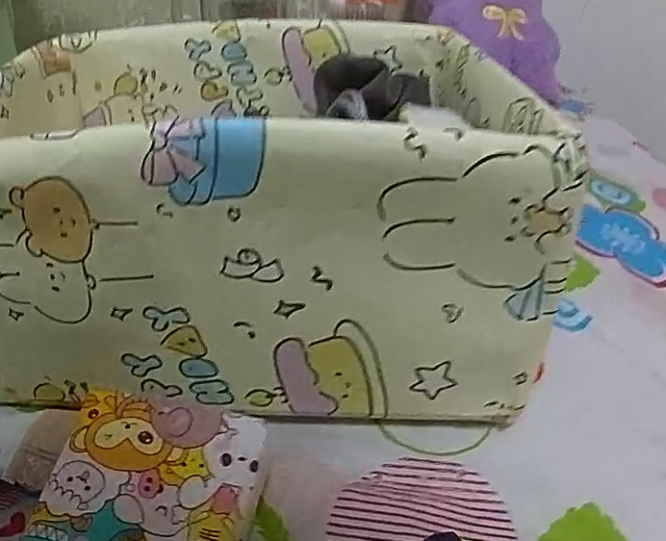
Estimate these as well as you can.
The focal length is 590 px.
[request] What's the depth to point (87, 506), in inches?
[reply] about 4.7 in
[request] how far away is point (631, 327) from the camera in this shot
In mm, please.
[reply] about 242 mm
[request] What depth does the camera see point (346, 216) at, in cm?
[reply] about 14.2 cm
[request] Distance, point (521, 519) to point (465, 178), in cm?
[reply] about 9.8 cm
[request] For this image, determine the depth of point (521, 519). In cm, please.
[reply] about 15.9 cm
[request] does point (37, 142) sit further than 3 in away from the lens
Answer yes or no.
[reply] yes
